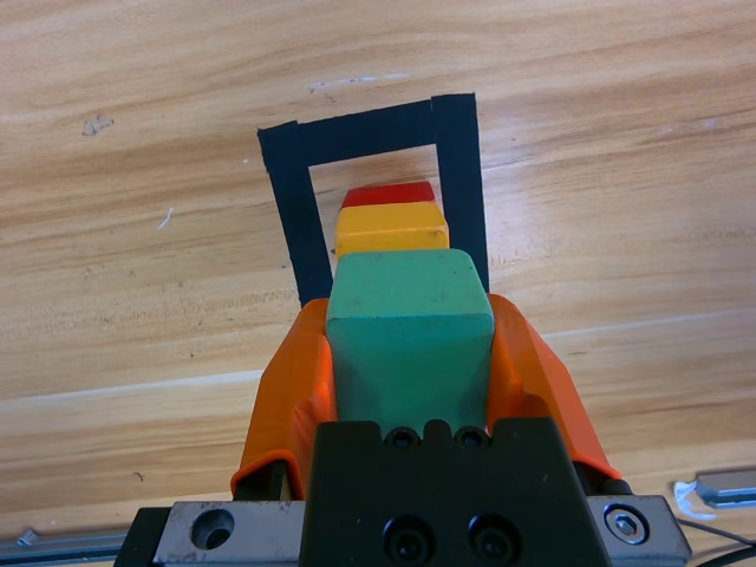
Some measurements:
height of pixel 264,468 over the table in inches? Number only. 6.5
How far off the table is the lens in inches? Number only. 9.0
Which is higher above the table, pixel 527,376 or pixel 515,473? pixel 515,473
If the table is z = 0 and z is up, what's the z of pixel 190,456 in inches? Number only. 0.0
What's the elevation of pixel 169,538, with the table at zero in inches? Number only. 7.1
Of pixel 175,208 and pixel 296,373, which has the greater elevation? pixel 296,373
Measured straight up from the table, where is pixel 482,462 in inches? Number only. 6.8
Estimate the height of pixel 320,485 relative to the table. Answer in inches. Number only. 7.0
